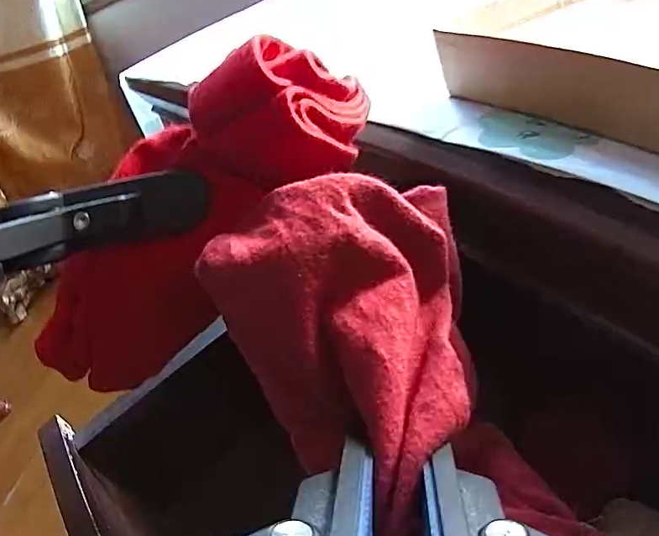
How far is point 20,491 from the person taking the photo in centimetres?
117.9

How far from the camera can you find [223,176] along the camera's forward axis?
0.499ft

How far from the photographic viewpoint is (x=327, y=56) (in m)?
0.28

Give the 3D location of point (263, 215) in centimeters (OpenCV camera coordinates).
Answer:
(-1.6, -1.3, 12.5)

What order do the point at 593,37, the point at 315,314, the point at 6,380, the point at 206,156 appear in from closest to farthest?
the point at 315,314, the point at 206,156, the point at 593,37, the point at 6,380

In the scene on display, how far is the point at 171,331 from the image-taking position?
6.70 inches

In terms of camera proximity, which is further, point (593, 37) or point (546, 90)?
point (593, 37)

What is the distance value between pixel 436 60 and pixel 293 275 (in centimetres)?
16.6

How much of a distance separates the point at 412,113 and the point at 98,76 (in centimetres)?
189.9

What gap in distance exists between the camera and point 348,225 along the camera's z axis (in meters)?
0.12

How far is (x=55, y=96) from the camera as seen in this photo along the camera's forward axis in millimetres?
1626

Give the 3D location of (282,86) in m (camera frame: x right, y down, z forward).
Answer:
(-0.014, -0.052, 0.141)

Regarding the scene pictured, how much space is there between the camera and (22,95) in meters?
1.60

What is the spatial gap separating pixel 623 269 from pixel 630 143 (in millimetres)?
45

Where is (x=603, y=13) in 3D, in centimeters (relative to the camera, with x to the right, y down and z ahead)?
(15.1, -15.0, 24.0)

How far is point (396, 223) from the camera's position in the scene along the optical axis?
0.399ft

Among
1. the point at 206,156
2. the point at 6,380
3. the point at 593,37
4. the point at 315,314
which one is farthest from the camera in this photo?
the point at 6,380

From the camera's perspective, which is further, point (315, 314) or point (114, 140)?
point (114, 140)

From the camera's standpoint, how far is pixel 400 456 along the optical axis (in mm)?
97

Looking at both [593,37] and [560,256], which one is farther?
[593,37]

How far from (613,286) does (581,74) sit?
2.65 inches

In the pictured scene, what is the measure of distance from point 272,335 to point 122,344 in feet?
0.27

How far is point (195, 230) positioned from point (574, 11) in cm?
22.7
